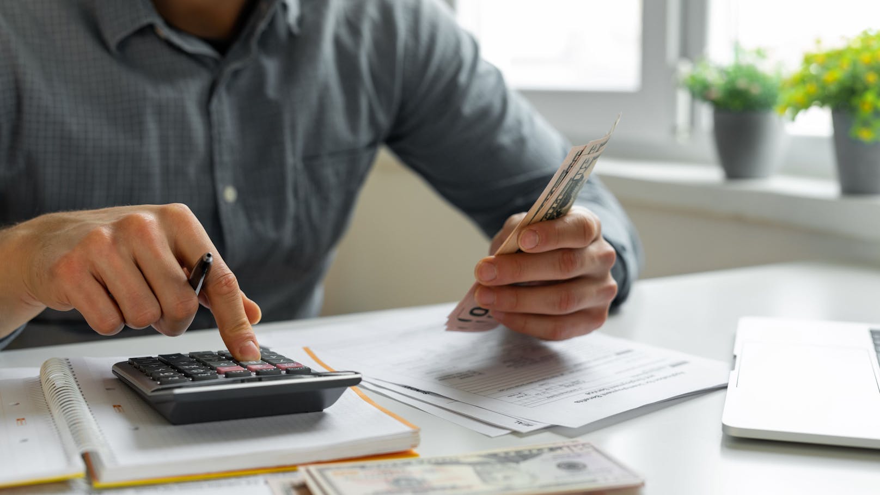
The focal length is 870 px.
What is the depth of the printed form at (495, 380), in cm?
74.9
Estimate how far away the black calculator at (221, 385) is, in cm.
54.4
